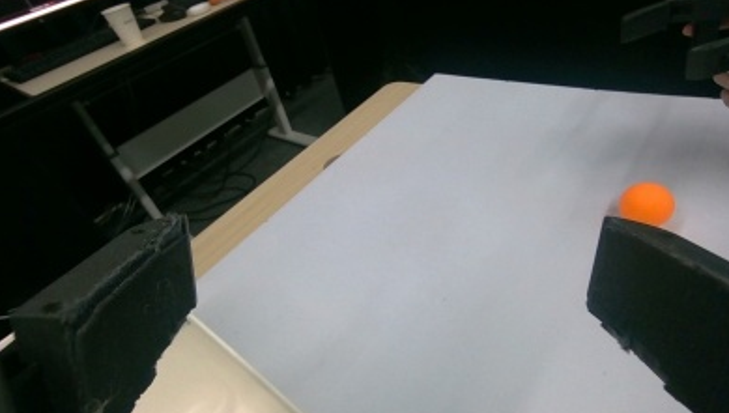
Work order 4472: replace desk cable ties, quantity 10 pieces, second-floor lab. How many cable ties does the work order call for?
10 pieces

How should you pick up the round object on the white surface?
Close the jaws gently and evenly on both sides of it so it doesn't roll away or get crushed.

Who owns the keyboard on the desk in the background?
I can't tell from the photo who owns it.

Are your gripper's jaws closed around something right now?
No, the jaws are apart with nothing held between them.

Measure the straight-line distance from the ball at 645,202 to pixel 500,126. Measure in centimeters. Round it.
23

